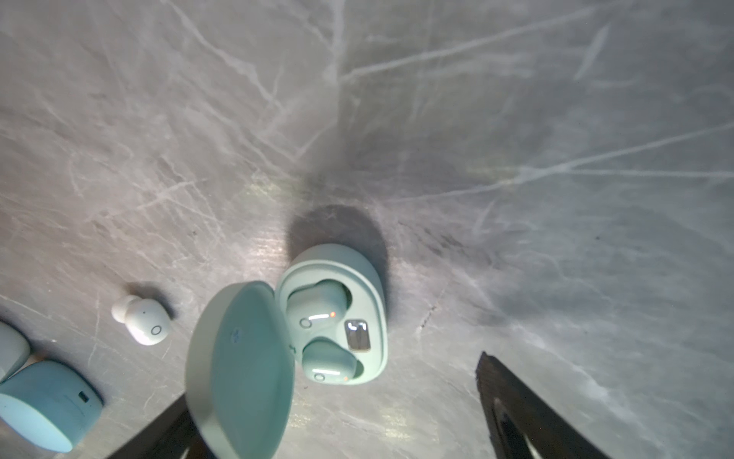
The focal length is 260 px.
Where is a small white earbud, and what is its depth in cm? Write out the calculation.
Pixel: (143, 316)
Endpoints: (123, 297), (164, 338)
Size in the image = √((164 − 123)² + (338 − 297)²) = 58 px
Actual size ≈ 2.7 cm
Distance from the camera = focal length × actual size / size in the image = 260 × 2.7 / 58 = 12.1 cm
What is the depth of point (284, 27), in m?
0.073
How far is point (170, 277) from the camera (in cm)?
12.2
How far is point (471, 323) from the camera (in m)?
0.108
